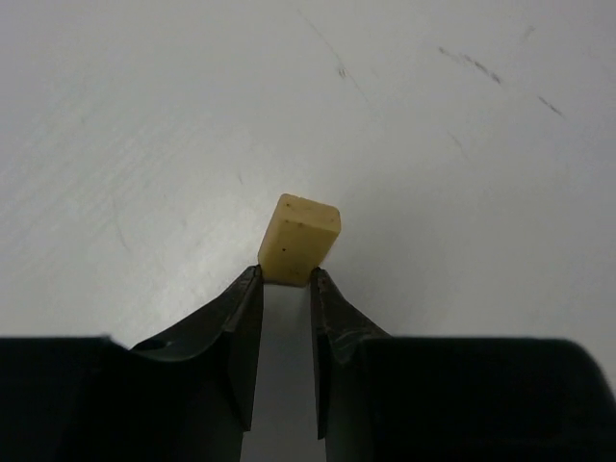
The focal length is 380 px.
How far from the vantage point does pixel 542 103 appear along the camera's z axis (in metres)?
0.172

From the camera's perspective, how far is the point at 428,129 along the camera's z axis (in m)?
0.164

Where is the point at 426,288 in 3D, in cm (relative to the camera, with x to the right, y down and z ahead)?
(5.2, 2.2, 15.5)

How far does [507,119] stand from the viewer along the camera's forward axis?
16.9 cm

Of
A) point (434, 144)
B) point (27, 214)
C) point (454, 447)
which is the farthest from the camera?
point (434, 144)

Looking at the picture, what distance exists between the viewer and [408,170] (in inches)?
6.33

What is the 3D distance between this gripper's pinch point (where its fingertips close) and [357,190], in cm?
4.6

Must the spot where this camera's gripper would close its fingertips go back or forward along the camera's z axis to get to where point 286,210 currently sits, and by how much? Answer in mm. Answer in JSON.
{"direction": "back", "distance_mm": 28}

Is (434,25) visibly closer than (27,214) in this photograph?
No

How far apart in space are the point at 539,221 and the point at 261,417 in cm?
14.3

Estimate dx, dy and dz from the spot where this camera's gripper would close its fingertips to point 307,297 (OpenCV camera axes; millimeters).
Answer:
(8, 8, 0)

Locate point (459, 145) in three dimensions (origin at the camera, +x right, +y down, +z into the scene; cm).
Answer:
(7.0, -3.9, 16.5)

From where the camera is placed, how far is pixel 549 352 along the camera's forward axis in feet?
0.111

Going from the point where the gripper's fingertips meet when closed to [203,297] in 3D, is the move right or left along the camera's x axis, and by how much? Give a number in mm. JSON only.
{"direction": "left", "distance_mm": 32}

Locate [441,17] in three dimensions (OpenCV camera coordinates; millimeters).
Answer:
(65, -100, 172)

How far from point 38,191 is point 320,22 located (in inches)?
5.32

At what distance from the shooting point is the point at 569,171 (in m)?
0.169

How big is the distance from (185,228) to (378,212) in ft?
0.257

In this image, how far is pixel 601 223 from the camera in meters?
0.167

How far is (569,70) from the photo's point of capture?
0.576ft

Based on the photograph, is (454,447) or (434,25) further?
(434,25)

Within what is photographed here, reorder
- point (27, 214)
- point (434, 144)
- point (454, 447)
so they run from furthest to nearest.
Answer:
point (434, 144) → point (27, 214) → point (454, 447)

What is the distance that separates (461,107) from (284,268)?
10.8 cm

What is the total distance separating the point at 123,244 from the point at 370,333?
10.5 centimetres

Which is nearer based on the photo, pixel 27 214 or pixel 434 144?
pixel 27 214

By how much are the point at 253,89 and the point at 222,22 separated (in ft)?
0.109

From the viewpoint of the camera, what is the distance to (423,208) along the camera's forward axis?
159 mm
